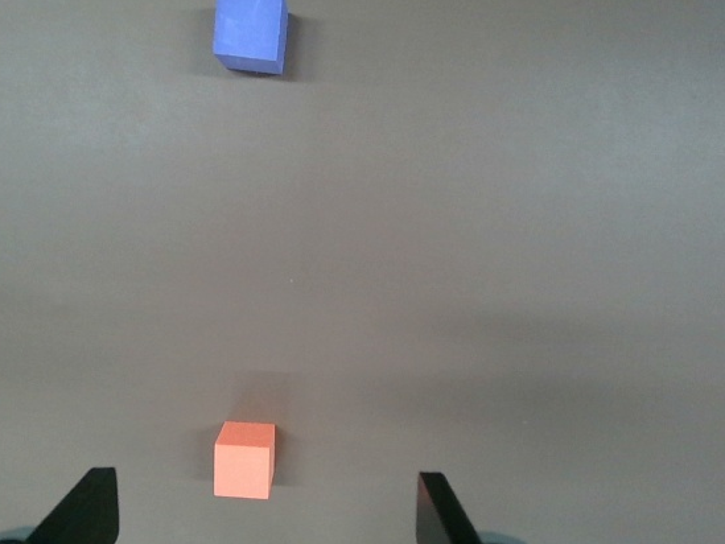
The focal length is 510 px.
**If paint floods the photo upward from the bottom, does the orange block at column 244, row 445 stay clear of it longer than the blue block at column 251, row 16? Answer in JSON.**
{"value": "no"}

**Would turning the camera left reduce the error in centring the orange block at column 244, row 445? Answer in JSON.**
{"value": "yes"}

**Which half of the picture would contain the blue block at column 251, row 16, left or right, after a flip that keeps the top and bottom edges where they are? Answer in JSON.**
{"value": "right"}

